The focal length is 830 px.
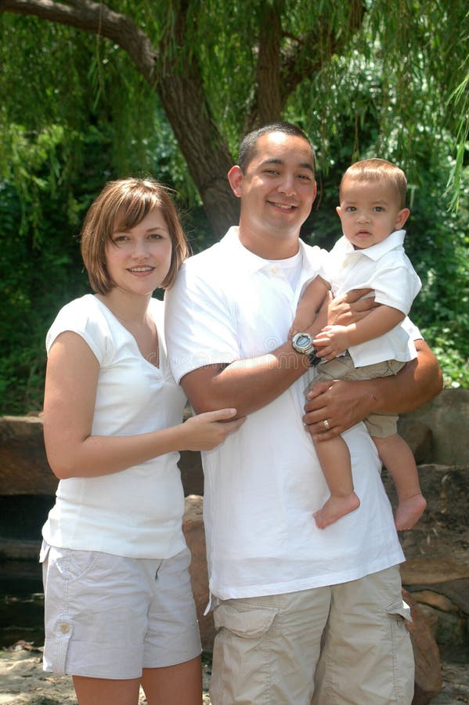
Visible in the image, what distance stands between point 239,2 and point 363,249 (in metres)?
2.89

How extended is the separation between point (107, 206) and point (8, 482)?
388cm

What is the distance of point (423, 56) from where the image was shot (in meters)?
4.27

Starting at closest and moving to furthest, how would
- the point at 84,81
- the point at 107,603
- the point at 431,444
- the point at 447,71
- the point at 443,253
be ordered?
1. the point at 107,603
2. the point at 447,71
3. the point at 431,444
4. the point at 84,81
5. the point at 443,253

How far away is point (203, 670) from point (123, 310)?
2.01 metres

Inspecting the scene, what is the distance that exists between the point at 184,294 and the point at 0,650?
2493 mm

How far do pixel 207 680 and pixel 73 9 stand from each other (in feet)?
12.7

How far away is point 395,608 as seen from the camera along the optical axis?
85.1 inches

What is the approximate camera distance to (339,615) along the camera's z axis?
2.13 m

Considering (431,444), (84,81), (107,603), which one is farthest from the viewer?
(84,81)

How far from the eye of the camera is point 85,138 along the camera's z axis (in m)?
8.91

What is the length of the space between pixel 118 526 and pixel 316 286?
34.0 inches

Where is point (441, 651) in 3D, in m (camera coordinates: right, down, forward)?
(0.92, 1.32, 3.67)

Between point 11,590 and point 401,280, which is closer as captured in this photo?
point 401,280

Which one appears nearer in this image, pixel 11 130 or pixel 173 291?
pixel 173 291

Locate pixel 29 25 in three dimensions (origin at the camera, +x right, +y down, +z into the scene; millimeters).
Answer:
(-1512, -2409, 6098)

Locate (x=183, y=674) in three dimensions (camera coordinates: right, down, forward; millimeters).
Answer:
(-132, 832, 2143)

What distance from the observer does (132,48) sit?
16.8 ft

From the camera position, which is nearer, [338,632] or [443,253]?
[338,632]

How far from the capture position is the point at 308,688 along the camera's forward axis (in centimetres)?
212

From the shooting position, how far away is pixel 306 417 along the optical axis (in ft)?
7.08

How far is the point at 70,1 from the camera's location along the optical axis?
501 cm

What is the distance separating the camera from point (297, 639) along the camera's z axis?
2.08 m
